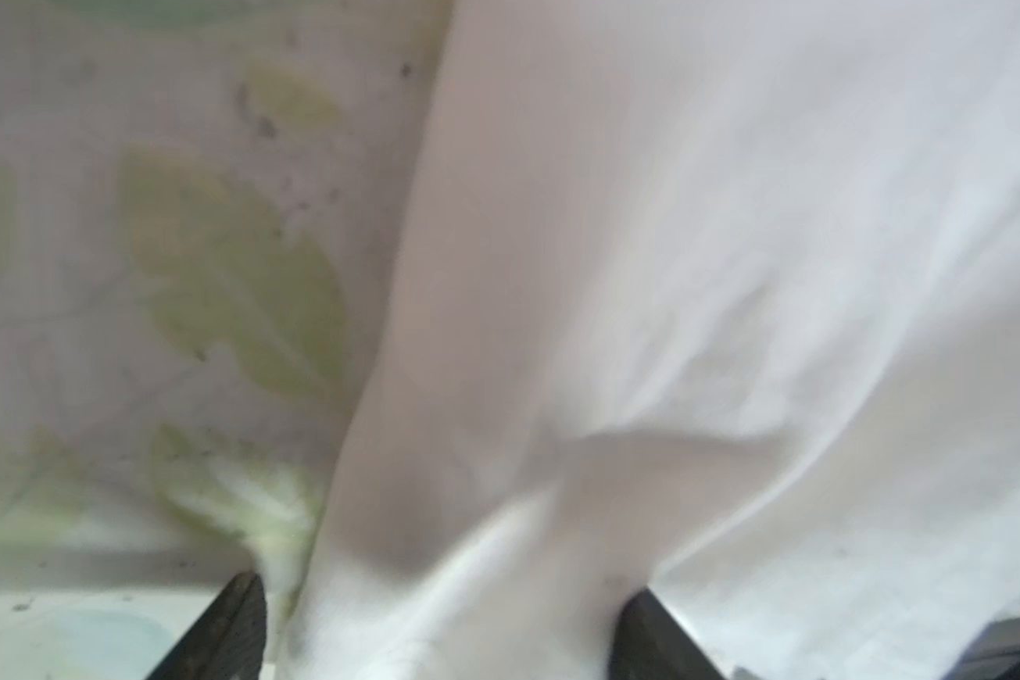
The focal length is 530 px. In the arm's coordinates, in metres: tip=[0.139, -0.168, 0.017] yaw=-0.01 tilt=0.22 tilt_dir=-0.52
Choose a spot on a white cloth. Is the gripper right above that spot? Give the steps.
White cloth: pixel (947, 359)
Going straight down, the gripper lands at: (431, 607)
Offset right in the image ≈ 0.085 m
Offset up in the image ≈ 0.041 m
Image right, in the arm's axes = (cos(yaw), sin(yaw)) = (cos(-0.01), sin(-0.01)) = (1.000, -0.010)
Image up, in the arm's axes = (-sin(yaw), cos(yaw)) = (0.010, 1.000)
Move = offset right × image right + offset up × image up = 0.085 × (1.000, -0.010) + 0.041 × (0.010, 1.000) = (0.085, 0.040) m
New position = tip + move = (0.139, -0.168) + (0.085, 0.040) = (0.224, -0.128) m
Length of the move = √(0.085² + 0.040²) = 0.094 m
Lined up (within 0.02 m)? 0.094 ≥ 0.02, so no
